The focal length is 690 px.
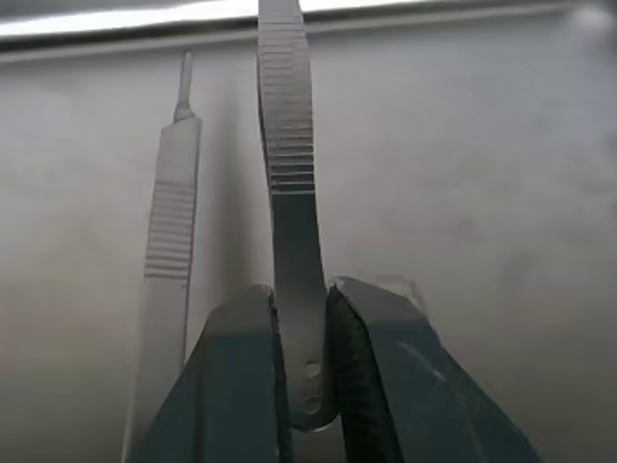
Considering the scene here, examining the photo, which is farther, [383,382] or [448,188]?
[448,188]

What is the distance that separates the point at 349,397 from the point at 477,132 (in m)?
0.107

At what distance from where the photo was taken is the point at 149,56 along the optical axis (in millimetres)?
161

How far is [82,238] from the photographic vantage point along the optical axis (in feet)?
0.439

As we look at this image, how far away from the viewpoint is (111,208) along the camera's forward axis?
138 millimetres

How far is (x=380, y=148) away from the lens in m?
0.165

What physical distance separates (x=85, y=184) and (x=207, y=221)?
0.089 ft

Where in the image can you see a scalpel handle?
(168,221)

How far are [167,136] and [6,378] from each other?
63mm

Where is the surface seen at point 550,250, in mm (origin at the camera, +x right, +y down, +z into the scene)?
(53, 4, 157)

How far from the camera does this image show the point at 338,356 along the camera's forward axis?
9.0 centimetres

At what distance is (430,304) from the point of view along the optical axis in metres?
0.143

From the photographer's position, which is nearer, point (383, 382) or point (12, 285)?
point (383, 382)

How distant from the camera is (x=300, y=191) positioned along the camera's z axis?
102mm

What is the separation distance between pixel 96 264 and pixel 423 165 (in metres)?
0.079

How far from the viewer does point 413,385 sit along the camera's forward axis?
0.072m

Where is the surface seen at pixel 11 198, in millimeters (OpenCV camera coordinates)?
(-61, -7, 135)

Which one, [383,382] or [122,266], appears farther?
[122,266]
